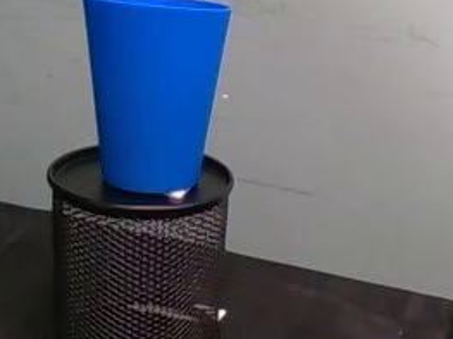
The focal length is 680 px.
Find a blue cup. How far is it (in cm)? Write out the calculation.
Position in the image: (155, 45)
Endpoints: (93, 87), (213, 99)
Apparent span = sqrt((213 - 93)^2 + (99 - 87)^2) = 121 px
Physical span: about 5.0 cm
Distance from the camera = focal length * physical span / apparent span = 680 * 5.0 / 121 = 28.1 cm
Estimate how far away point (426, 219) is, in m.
0.702
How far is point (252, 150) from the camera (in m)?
0.727
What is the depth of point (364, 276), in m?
0.741
